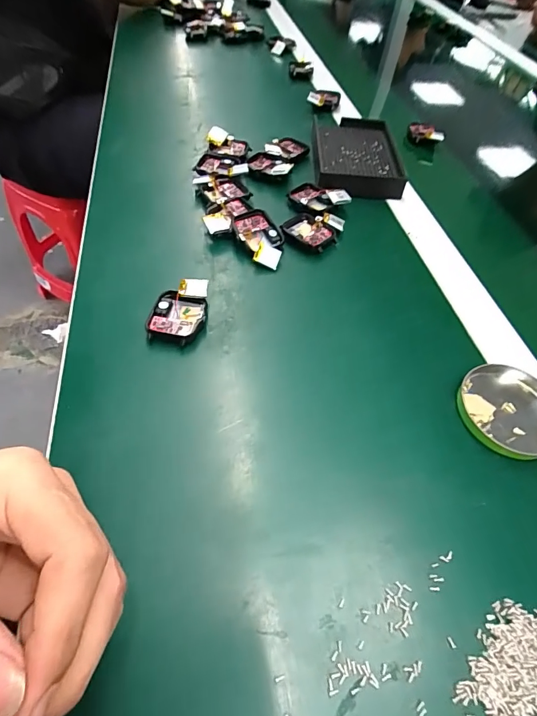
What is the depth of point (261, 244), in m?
0.328
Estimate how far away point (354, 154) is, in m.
0.419
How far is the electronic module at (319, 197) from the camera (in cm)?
38.1
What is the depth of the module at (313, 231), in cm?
35.7
